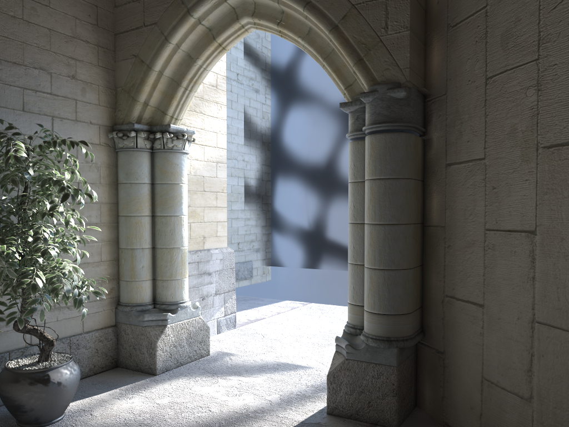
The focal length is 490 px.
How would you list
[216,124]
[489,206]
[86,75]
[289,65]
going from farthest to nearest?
[289,65] > [216,124] > [86,75] > [489,206]

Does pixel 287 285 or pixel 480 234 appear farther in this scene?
pixel 287 285

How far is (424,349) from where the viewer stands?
275 centimetres

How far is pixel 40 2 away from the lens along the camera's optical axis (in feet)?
9.89

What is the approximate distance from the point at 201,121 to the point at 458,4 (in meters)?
2.50

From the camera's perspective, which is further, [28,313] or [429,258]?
[429,258]

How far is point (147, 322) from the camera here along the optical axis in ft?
11.2

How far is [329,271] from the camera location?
31.1ft

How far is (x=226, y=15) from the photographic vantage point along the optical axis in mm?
3183

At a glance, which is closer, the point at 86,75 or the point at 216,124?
the point at 86,75

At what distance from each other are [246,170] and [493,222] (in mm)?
3381

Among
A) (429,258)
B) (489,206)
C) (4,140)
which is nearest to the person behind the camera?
(489,206)

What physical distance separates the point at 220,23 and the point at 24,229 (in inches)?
71.1

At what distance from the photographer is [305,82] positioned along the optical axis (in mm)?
4831

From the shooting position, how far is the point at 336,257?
4.74 meters

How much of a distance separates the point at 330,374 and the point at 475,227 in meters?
1.10

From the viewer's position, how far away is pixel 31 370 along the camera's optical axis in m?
2.49

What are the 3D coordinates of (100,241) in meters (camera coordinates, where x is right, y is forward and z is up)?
(-1.28, 3.43, -0.03)

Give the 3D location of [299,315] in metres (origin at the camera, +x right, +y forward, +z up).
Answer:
(0.16, 5.39, -0.86)

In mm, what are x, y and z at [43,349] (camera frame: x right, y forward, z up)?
(-1281, 2611, -599)

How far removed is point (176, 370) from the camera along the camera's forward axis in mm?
3490

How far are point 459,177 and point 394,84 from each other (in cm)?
56

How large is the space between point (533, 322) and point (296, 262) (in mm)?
3133
